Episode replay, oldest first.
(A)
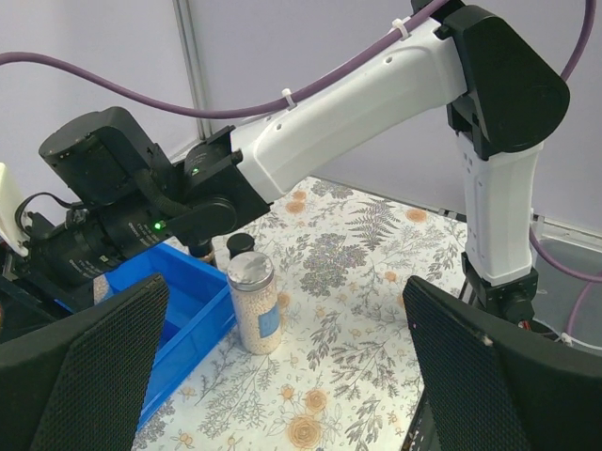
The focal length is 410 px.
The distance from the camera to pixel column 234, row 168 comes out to 31.3 centimeters.
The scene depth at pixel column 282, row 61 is 86.8 centimeters.
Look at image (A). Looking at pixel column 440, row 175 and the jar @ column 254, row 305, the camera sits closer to the jar @ column 254, row 305.
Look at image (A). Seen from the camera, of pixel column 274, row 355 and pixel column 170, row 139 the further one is pixel column 170, row 139.
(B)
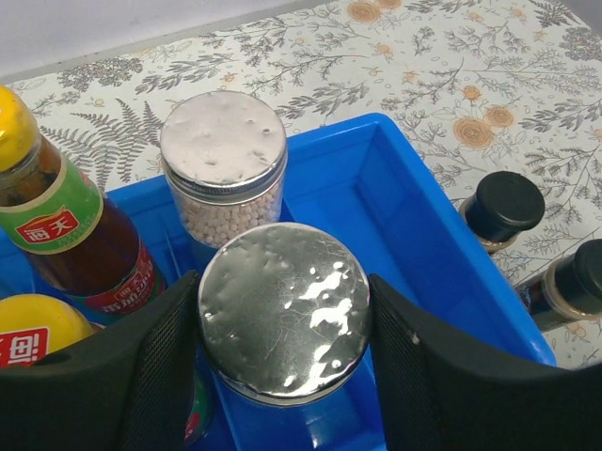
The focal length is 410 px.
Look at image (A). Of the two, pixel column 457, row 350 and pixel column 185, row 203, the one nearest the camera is pixel column 457, row 350.
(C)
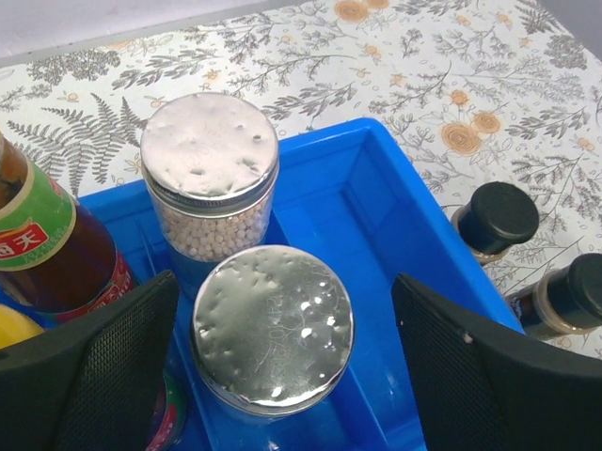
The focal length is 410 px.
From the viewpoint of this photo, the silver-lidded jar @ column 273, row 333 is 13.4 centimeters away.
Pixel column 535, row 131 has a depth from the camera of 42.1 centimeters.
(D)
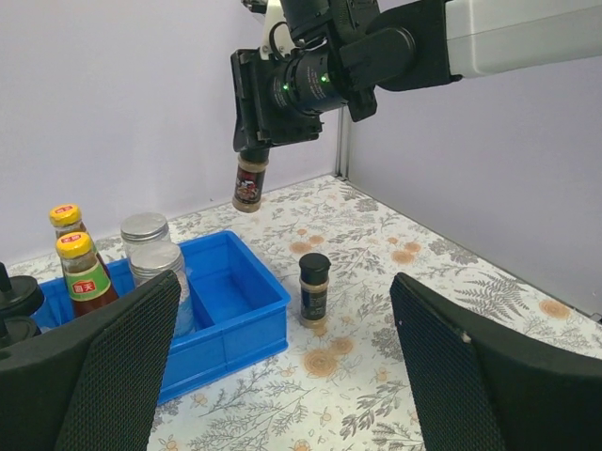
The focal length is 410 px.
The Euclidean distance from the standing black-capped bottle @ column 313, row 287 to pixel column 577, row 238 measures 44.6 centimeters.
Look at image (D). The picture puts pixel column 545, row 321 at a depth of 58.2 centimeters.
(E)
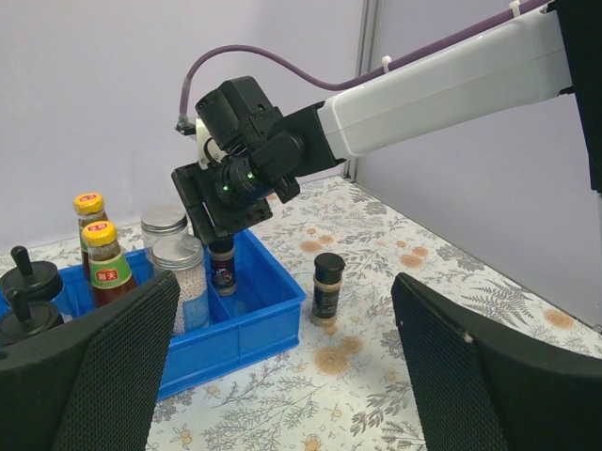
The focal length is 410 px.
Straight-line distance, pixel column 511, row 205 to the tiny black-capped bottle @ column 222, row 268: 53.5 centimeters.
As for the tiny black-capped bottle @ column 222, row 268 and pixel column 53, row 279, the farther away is the tiny black-capped bottle @ column 222, row 268.
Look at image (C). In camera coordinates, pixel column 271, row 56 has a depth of 41.9 centimeters.
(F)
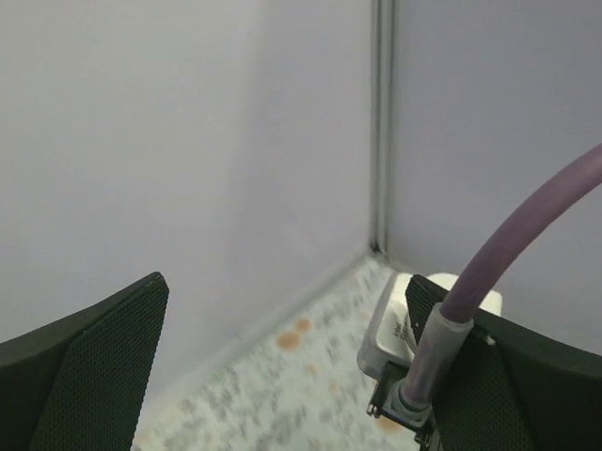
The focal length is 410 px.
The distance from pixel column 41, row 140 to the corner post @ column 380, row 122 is 52.4 centimeters.
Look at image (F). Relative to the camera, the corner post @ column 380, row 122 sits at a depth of 71.3 centimeters.
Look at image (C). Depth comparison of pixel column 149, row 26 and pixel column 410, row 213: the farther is pixel column 149, row 26.
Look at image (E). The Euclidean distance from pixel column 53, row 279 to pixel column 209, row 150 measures 23.8 centimeters.
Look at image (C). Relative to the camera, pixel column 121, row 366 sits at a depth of 9.7 centimeters.
